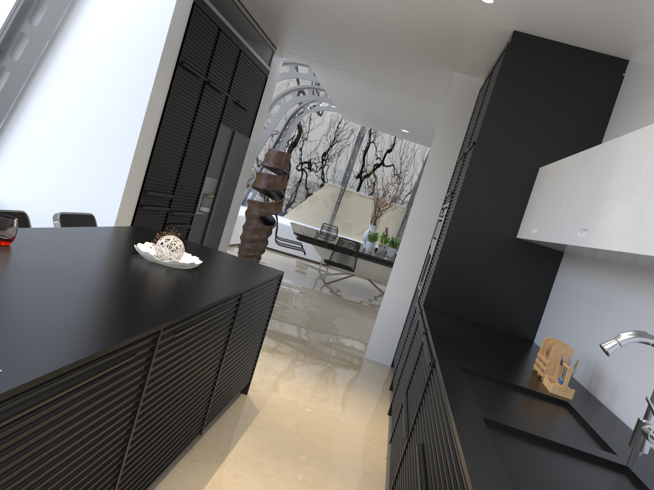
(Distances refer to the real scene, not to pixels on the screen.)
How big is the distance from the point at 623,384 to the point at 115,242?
2.51 meters

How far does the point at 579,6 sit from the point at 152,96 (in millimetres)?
2962

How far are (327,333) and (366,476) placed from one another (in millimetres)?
3069

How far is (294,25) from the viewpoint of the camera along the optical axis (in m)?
5.48

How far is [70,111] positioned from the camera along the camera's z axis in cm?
433

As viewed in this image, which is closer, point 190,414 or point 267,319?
point 190,414

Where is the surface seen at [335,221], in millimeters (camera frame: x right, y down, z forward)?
(191, -530, 12526)

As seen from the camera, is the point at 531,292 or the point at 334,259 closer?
the point at 531,292

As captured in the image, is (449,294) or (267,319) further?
(449,294)

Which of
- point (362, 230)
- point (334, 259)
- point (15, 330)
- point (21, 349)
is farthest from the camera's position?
point (362, 230)

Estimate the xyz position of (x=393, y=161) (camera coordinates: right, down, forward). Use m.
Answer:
(1.42, -1.79, 12.09)

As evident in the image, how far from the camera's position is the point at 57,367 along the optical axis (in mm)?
1254

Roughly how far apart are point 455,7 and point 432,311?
2.10 metres

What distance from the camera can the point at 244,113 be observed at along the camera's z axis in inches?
246

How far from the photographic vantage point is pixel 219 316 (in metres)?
2.46

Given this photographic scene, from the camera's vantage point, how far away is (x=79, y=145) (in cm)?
433

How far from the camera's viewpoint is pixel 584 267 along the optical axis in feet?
11.4

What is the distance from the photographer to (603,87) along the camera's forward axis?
3895mm

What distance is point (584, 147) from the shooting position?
3.92 meters

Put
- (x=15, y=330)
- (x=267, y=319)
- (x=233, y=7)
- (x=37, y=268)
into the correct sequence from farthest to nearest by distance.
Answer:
1. (x=233, y=7)
2. (x=267, y=319)
3. (x=37, y=268)
4. (x=15, y=330)

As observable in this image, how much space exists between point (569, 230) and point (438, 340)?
0.86 m

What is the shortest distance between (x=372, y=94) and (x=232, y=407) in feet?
17.0

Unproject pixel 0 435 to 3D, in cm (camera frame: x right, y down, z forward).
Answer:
(-65, 38, 113)
